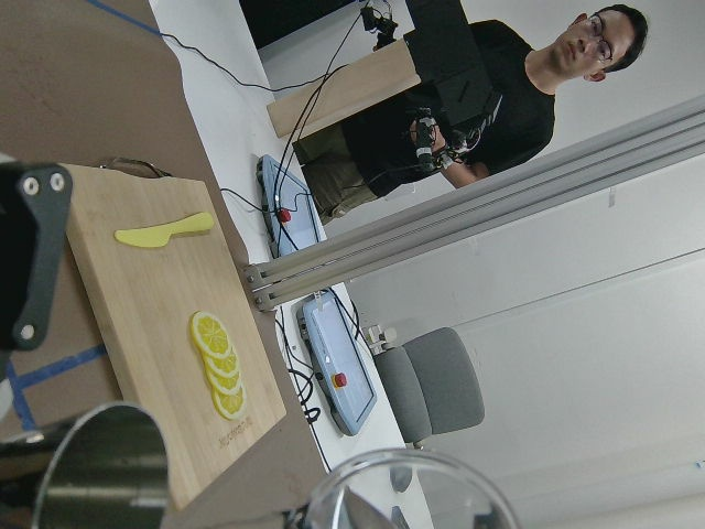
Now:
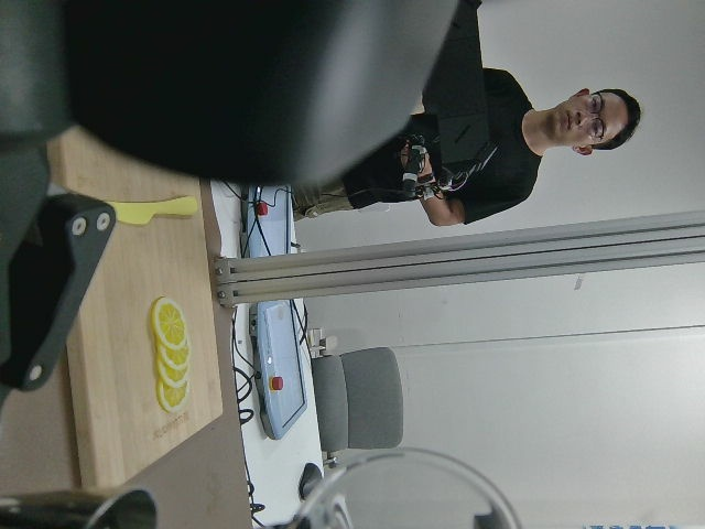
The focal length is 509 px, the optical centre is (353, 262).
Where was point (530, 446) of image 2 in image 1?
[619, 393]
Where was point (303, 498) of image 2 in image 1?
[395, 489]
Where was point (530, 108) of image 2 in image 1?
[529, 50]
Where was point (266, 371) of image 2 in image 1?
[326, 371]
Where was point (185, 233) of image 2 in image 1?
[207, 247]
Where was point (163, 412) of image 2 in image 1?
[224, 420]
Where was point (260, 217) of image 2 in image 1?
[285, 224]
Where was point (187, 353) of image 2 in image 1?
[235, 360]
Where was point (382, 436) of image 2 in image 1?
[464, 416]
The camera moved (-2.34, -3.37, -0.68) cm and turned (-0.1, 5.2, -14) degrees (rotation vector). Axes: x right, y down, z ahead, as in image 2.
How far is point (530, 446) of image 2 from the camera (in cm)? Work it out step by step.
Match in image 1: (619, 393)
Lens distortion: small
Without the rotation = (619, 393) rotated by (0.1, -5.2, 14) degrees = (526, 440)
Shift in y = 440 − 446 = -6 px, too small to triangulate
Estimated depth ≈ 256.3 cm
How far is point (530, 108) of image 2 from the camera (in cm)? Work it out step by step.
Match in image 1: (529, 50)
Lens distortion: small
Without the rotation = (529, 50) rotated by (0.1, -5.2, 14) degrees = (523, 97)
Shift in y = 97 − 108 = -11 px
Pixels from centre = 97 − 262 = -165 px
Depth = (focal length × move down − pixels from centre × move ahead) ÷ shift = (509 × (-3.37) − (-165) × (-0.68)) ÷ (-11) = (-1715.33 − 112.2) ÷ (-11) = -1827.53 ÷ (-11) = 166.1 cm
